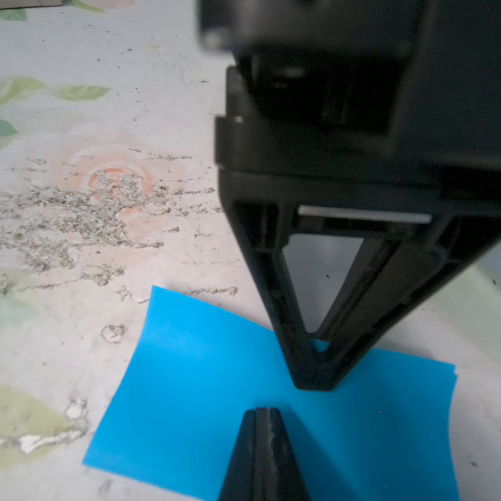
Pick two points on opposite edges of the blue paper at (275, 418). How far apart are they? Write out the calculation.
Actual span: about 12.4 cm
Edges: (123, 378), (452, 465)
Span in pixels = sqrt((452 - 123)^2 + (465 - 378)^2) = 340 px
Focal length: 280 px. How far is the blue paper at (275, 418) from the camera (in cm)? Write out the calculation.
Depth = focal length * actual span / span in pixels = 280 * 12.4 / 340 = 10.2 cm
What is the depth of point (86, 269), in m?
0.118
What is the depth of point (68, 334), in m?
0.105
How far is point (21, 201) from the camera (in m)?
0.129
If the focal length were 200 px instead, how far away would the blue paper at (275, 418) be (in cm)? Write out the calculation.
Depth = focal length * actual span / span in pixels = 200 * 12.4 / 340 = 7.3 cm
